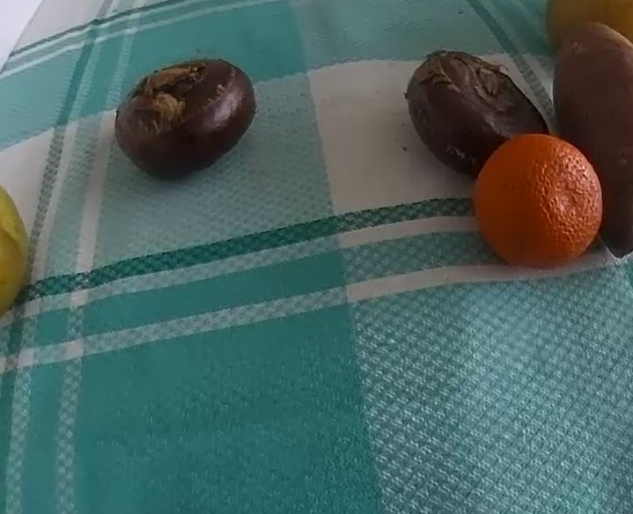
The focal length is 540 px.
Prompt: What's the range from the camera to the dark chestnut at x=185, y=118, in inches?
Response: approximately 6.0 inches

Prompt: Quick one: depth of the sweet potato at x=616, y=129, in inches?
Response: approximately 5.2 inches

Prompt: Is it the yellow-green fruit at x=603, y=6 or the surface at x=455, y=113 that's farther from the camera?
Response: the yellow-green fruit at x=603, y=6

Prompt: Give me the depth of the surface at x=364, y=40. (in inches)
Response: approximately 8.1 inches

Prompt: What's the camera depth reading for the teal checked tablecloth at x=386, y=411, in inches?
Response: approximately 4.5 inches

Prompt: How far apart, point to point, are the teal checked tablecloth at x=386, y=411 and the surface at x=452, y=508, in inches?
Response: approximately 1.0 inches

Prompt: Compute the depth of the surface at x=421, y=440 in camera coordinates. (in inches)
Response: approximately 4.3 inches

